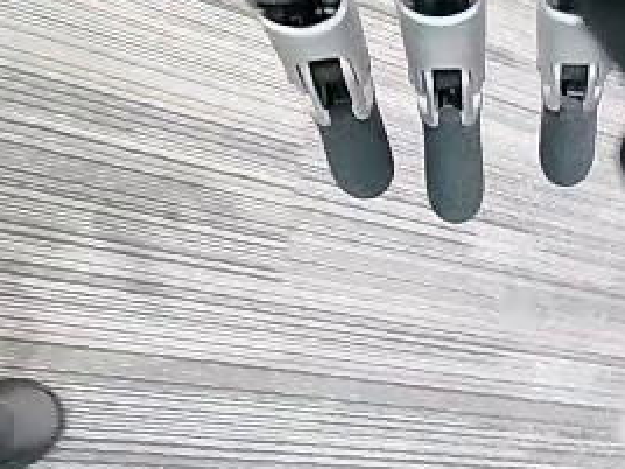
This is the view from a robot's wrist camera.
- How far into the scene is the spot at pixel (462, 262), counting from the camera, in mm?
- Depth: 586 millimeters.
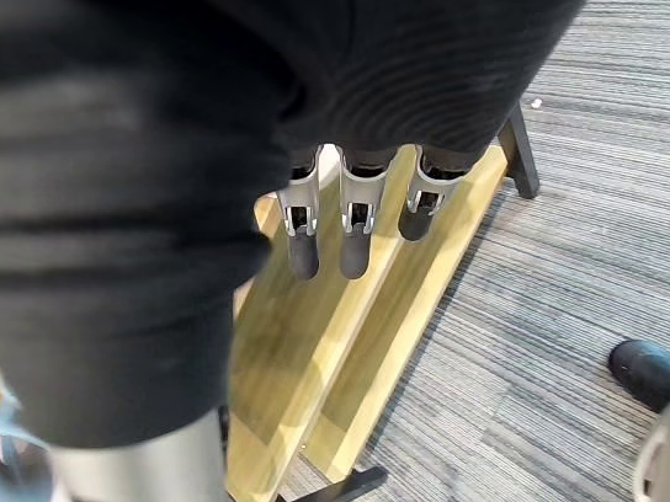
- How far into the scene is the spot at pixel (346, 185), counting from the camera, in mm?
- Depth: 132 millimeters.
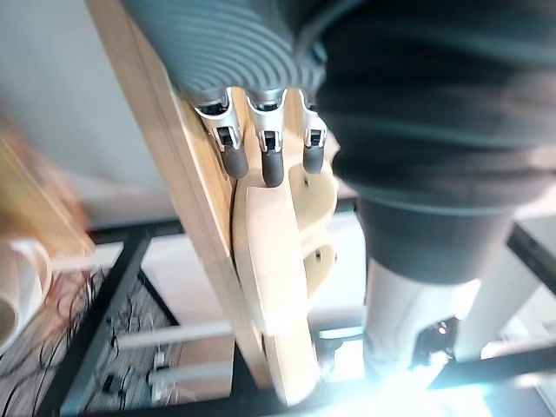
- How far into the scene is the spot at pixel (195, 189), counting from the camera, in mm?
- Depth: 74 millimeters.
